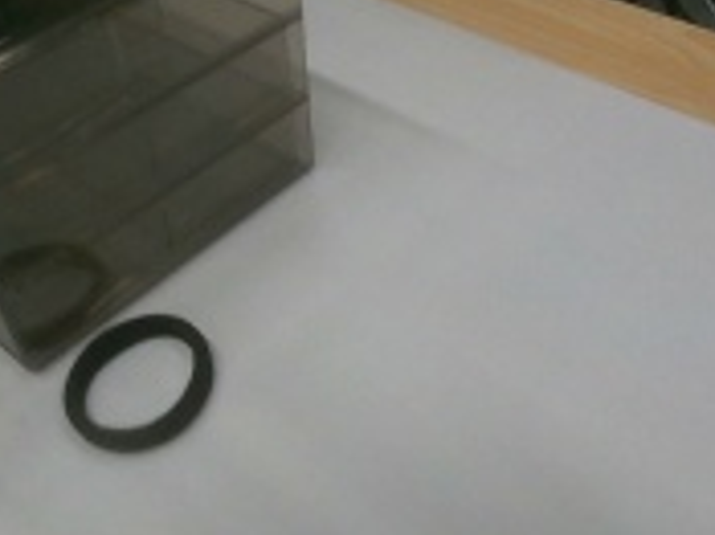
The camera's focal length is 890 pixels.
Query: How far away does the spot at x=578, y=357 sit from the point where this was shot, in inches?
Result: Close to 11.0 in.
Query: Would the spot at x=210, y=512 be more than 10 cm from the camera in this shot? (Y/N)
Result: Y
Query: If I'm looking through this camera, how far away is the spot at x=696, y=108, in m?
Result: 0.397 m or so.
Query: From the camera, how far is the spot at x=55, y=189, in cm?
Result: Close to 25.0 cm.
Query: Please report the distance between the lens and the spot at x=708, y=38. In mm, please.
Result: The depth is 436 mm.
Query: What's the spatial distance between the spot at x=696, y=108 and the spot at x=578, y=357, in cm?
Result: Just about 17.3 cm.
